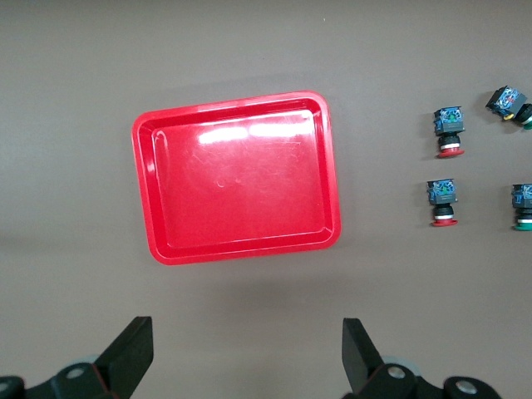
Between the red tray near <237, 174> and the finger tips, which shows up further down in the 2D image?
the finger tips
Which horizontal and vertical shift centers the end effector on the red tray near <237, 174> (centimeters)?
left 5, up 8
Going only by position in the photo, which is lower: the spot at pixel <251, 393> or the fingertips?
the spot at pixel <251, 393>
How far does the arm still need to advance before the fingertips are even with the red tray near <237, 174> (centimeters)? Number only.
41
